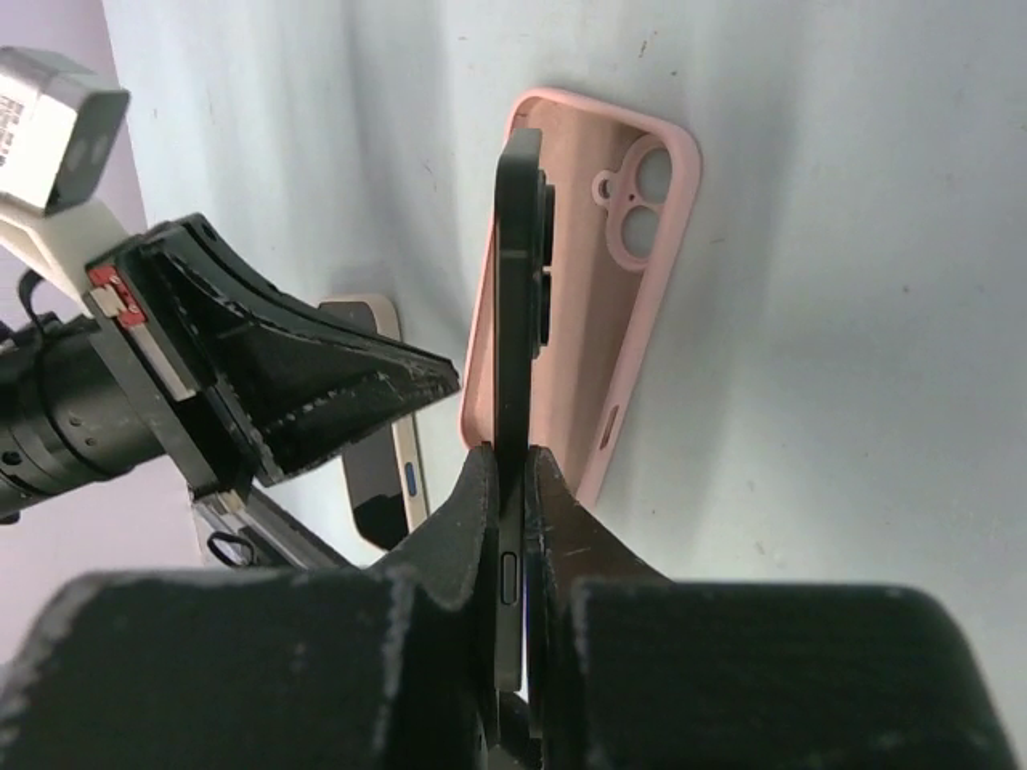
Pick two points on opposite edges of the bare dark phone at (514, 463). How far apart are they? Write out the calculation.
Real span ≈ 10.9 cm
Endpoints: (508, 690), (525, 129)
Span in the image = √((525 − 508)² + (690 − 129)²) = 561 px
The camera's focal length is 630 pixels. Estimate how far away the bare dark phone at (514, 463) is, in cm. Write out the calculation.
Distance = focal length × real span / span in the image = 630 × 10.9 / 561 = 12.2 cm
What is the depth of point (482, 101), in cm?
23.8
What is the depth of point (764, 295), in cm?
17.2
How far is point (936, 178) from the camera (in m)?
0.137
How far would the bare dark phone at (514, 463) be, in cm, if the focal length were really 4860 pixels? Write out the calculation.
Distance = focal length × real span / span in the image = 4860 × 10.9 / 561 = 94.4 cm
